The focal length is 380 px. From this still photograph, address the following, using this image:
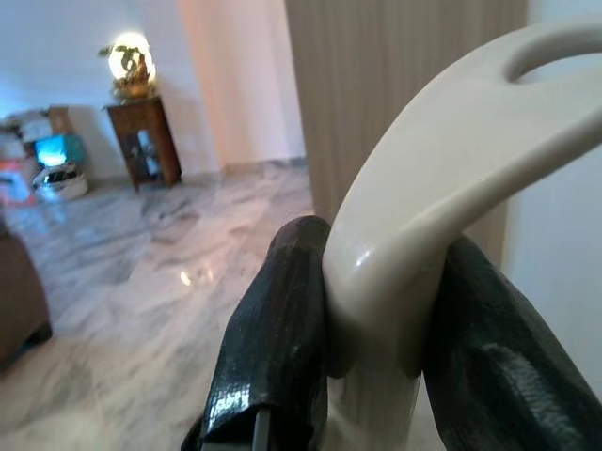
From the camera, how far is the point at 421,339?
6.7cm

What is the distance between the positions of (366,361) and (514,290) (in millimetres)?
28

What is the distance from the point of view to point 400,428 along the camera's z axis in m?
0.086

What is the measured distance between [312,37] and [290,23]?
5.7 centimetres

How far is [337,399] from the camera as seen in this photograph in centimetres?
8.1

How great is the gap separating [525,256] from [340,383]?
847mm

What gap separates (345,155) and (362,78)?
17.9 centimetres

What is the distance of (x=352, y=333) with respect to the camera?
2.55 inches

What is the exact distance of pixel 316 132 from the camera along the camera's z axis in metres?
0.912

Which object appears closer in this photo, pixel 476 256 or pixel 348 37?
pixel 476 256

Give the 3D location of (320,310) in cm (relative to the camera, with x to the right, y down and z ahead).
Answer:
(0.3, 1.5, 6.0)

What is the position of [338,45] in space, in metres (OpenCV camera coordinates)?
(0.079, -0.375, 0.821)

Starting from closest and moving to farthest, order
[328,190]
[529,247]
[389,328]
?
[389,328]
[529,247]
[328,190]

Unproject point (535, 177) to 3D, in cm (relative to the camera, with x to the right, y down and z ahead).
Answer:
(3.9, -0.7, 6.4)

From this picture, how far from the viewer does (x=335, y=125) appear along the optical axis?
2.935ft

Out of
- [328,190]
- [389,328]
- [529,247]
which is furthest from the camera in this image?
[328,190]

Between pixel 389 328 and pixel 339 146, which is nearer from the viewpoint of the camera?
pixel 389 328

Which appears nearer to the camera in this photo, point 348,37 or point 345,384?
point 345,384

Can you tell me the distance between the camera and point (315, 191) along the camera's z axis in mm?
984

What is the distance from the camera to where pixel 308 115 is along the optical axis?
0.896 meters

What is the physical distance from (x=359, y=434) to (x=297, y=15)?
2.865ft

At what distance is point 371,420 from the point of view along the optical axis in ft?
0.271
